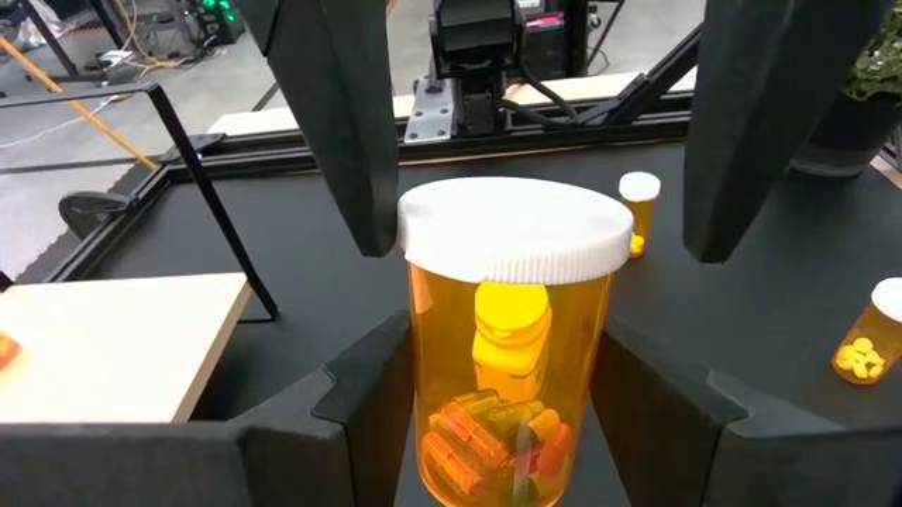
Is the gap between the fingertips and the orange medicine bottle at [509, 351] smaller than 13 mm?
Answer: No
